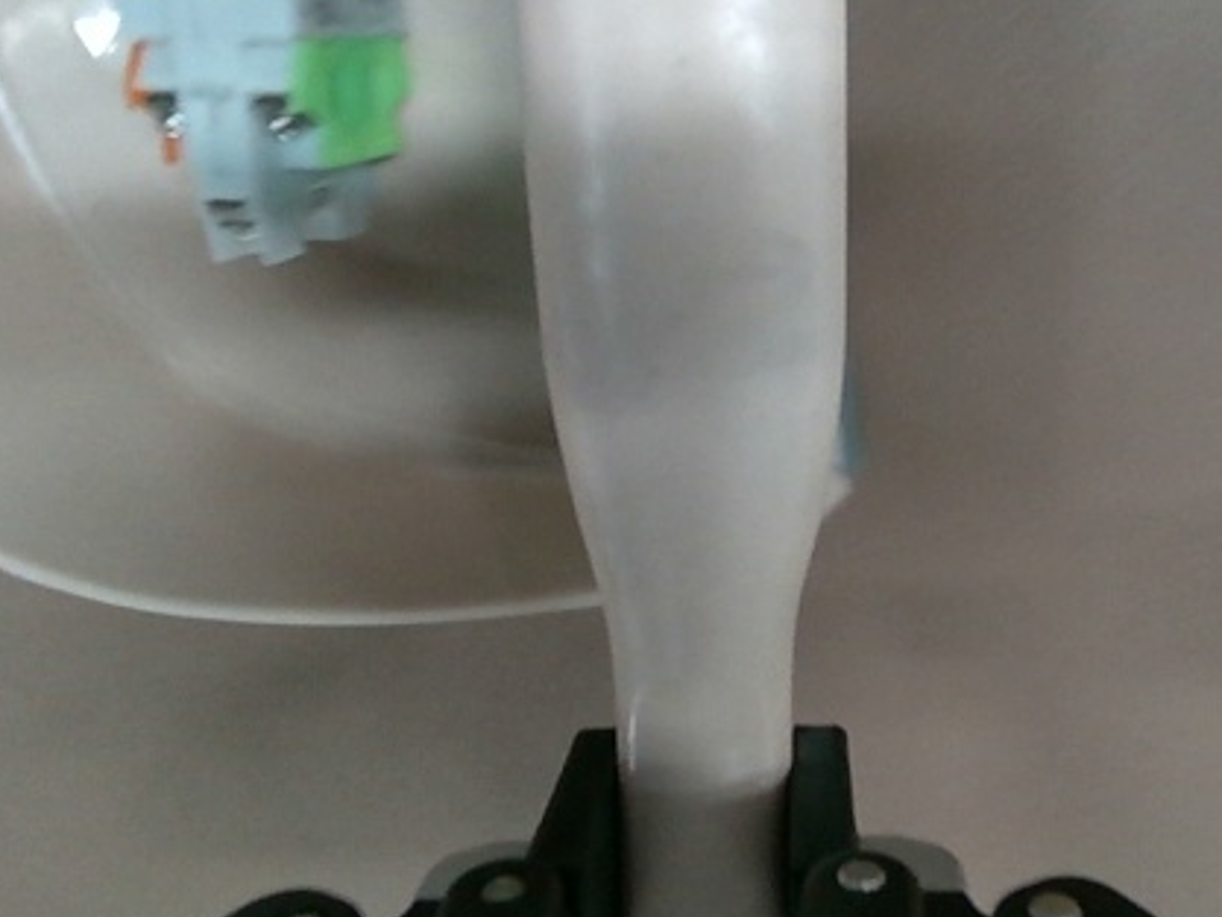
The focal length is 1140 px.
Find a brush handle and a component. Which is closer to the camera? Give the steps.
Brush handle: at (690, 256), depth ≈ 12.2 cm
Component: at (268, 80), depth ≈ 17.3 cm
Depths: 12.2 < 17.3
Closer to the camera: brush handle
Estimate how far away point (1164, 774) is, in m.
0.224
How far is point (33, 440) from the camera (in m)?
0.199
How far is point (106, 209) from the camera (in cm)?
20.7
